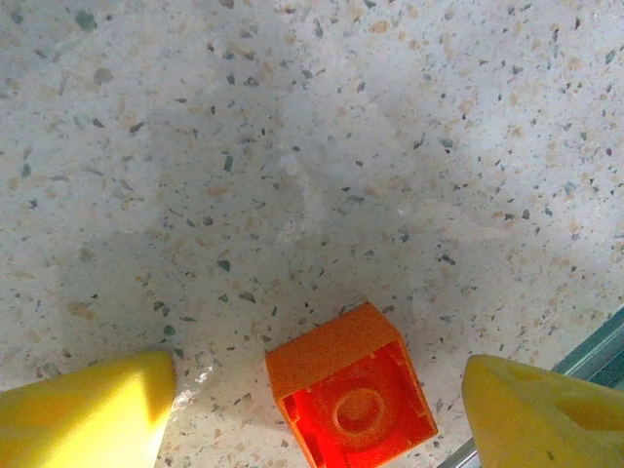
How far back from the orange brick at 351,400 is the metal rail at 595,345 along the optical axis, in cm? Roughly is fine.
4
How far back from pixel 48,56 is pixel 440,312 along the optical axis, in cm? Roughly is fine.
4
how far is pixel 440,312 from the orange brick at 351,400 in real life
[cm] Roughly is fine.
4
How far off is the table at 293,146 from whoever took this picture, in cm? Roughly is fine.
9
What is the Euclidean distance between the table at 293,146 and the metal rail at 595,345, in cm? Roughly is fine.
12
